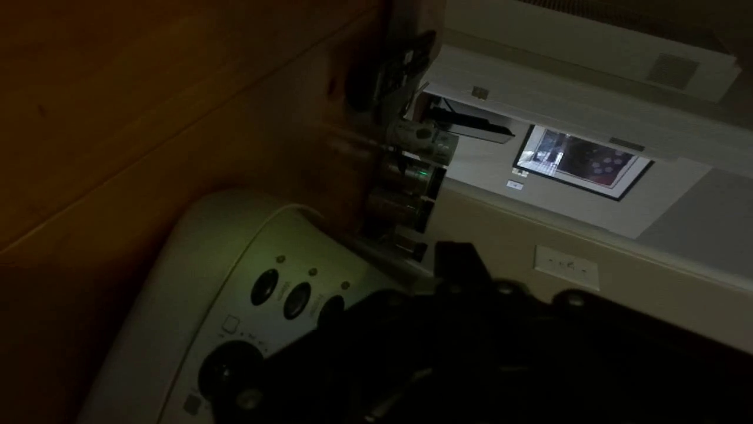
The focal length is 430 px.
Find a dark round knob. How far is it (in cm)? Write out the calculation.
Pixel: (265, 284)
Endpoints: (254, 304), (273, 268)
Apparent size = sqrt((273 - 254)^2 + (304 - 268)^2) = 41 px
Physical size: about 1.7 cm
Depth = focal length * physical size / apparent size = 430 * 1.7 / 41 = 17.8 cm
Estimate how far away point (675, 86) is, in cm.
149.7
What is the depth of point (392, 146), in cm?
58.2
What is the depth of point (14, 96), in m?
0.121
